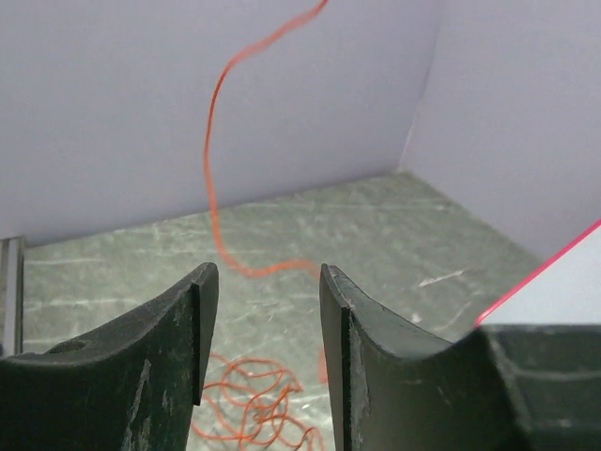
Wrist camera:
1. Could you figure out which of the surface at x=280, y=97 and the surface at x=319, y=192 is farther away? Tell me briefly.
The surface at x=319, y=192 is further away.
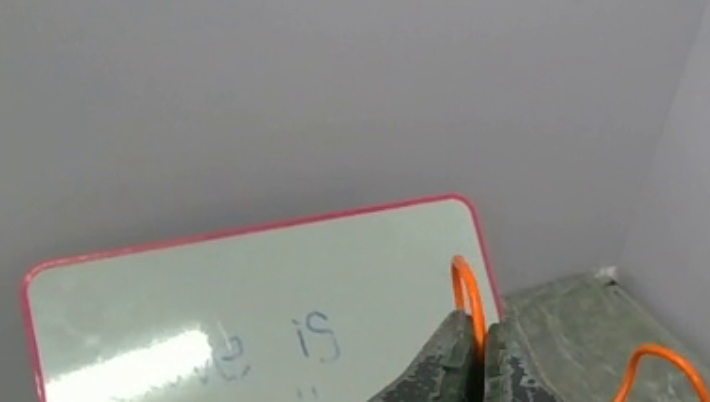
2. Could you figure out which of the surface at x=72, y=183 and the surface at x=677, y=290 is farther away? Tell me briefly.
The surface at x=677, y=290 is further away.
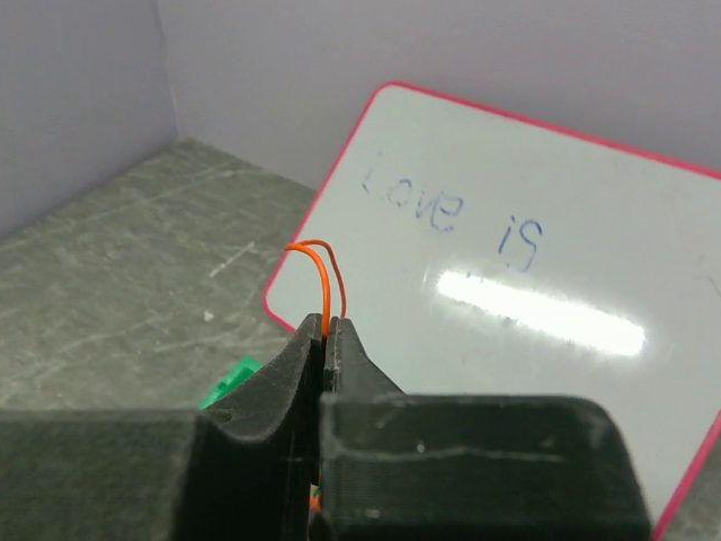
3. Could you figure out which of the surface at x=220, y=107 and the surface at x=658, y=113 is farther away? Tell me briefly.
The surface at x=220, y=107 is further away.
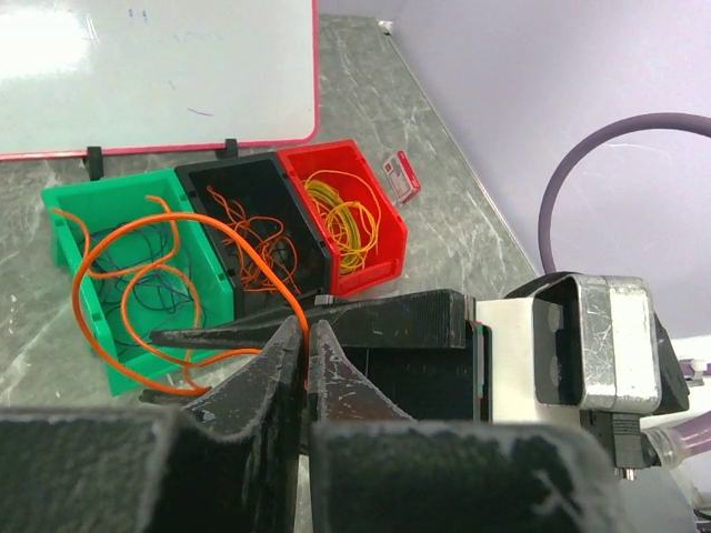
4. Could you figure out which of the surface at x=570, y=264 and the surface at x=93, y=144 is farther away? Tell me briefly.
The surface at x=570, y=264 is further away.
